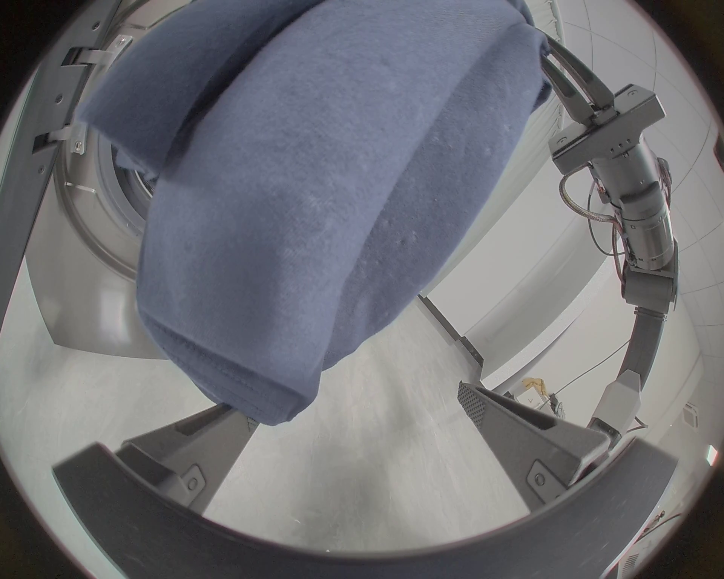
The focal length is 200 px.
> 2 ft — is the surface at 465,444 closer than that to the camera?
no
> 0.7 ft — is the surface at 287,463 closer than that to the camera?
no
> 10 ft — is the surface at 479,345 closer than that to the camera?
yes
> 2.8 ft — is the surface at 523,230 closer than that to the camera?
no
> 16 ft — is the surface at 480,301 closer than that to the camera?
yes
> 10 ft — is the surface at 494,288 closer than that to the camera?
yes
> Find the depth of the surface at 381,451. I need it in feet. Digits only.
1.7
